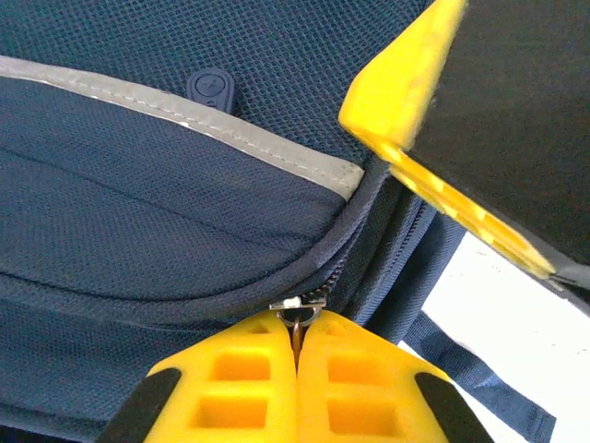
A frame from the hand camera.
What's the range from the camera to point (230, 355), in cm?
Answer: It's 7.1 centimeters away.
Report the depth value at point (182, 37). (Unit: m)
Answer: 0.105 meters.
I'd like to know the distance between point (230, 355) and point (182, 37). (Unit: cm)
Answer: About 8.9 centimeters apart.
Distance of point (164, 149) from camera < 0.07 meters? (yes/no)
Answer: no
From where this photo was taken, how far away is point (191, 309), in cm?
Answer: Approximately 8.6 centimeters.
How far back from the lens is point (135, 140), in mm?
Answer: Estimated at 96 millimeters.
